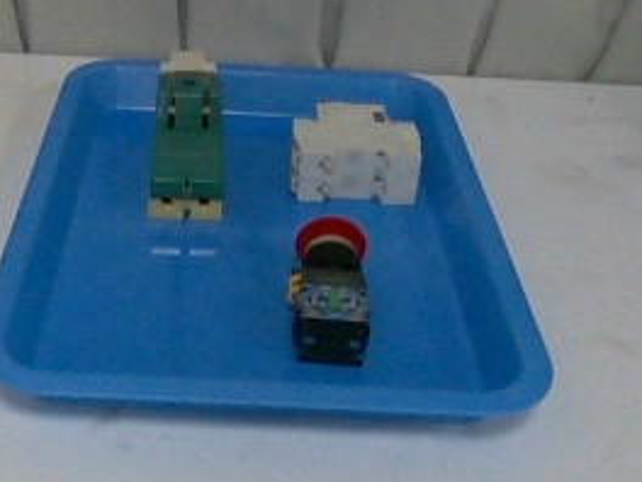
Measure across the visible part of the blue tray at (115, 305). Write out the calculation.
True size ≈ 25.5 cm
Edges: (13, 227), (504, 250)
Size in the image = sqrt((504 - 13)^2 + (250 - 227)^2) = 492 px
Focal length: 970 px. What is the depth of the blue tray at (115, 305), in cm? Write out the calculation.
Depth = focal length * true size / size in the image = 970 * 25.5 / 492 = 50.3 cm
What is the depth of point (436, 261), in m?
0.540
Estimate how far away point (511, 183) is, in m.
0.631
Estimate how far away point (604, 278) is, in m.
0.549
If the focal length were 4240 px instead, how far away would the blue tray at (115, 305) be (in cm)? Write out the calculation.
Depth = focal length * true size / size in the image = 4240 * 25.5 / 492 = 219.8 cm
